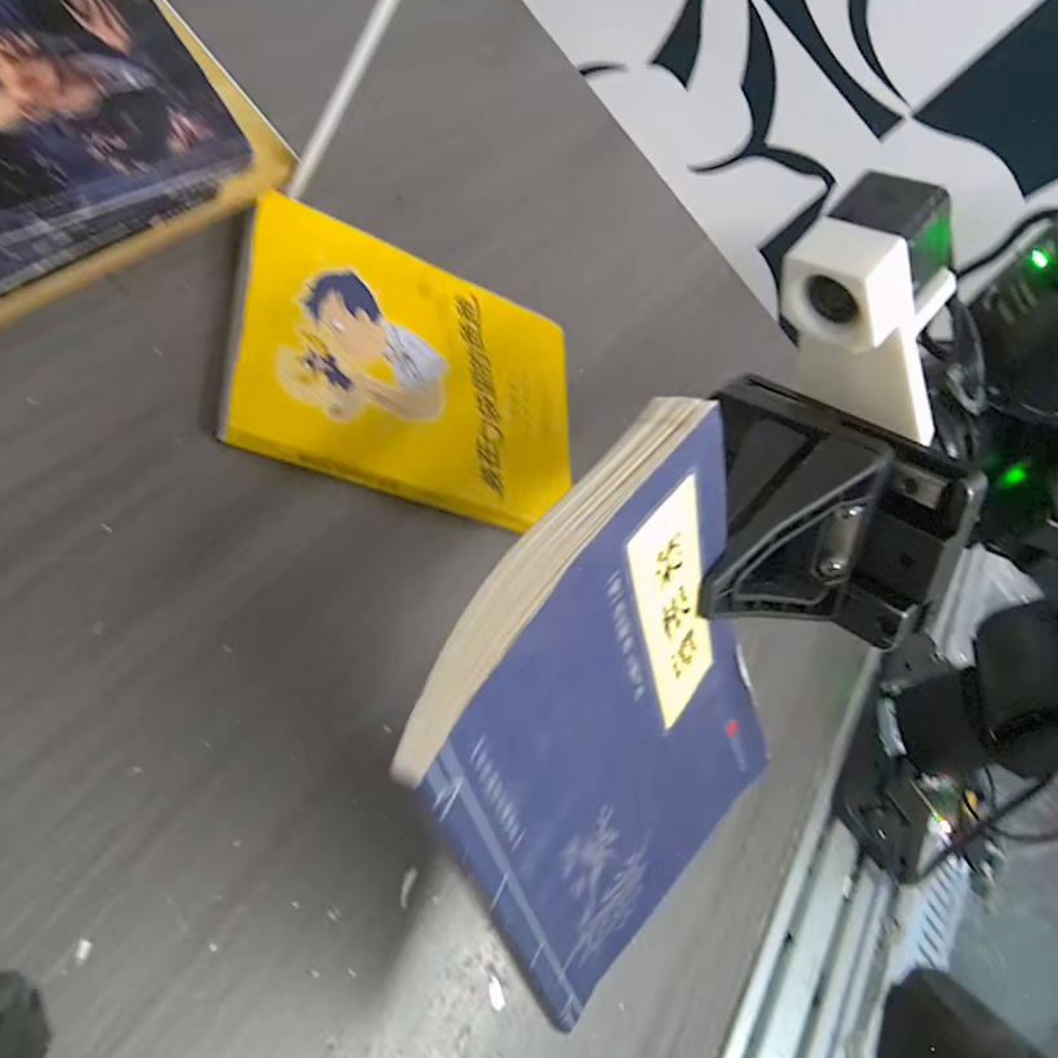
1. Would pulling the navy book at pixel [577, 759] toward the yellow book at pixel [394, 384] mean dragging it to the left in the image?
Yes
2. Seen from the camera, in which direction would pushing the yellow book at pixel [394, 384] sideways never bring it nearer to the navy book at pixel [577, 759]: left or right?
Left
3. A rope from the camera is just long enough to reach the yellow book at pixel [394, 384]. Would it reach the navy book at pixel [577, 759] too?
Yes
